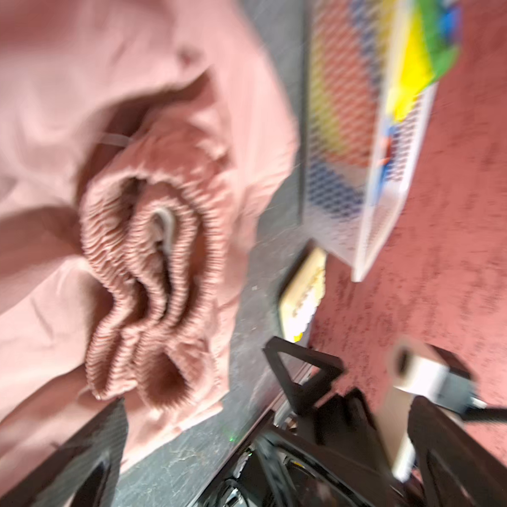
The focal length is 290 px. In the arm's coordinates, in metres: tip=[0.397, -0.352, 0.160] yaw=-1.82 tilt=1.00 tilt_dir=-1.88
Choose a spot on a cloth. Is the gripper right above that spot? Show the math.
Cloth: pixel (19, 92)
Where the gripper would land: (66, 288)
Offset right in the image: about 0.003 m
Offset up in the image: about 0.087 m
Image right, in the arm's axes = (cos(yaw), sin(yaw)) = (cos(-1.82), sin(-1.82)) = (-0.247, -0.969)
Image up, in the arm's axes = (-sin(yaw), cos(yaw)) = (0.969, -0.247)
Move = offset right * image right + offset up * image up = 0.003 * (-0.247, -0.969) + 0.087 * (0.969, -0.247) = (0.084, -0.024) m
New position = tip + move = (0.397, -0.352) + (0.084, -0.024) = (0.481, -0.376) m
Distance to move = sqrt(0.084^2 + (-0.024)^2) = 0.087 m
Lined up (within 0.02 m)? 0.087 >= 0.02, so no
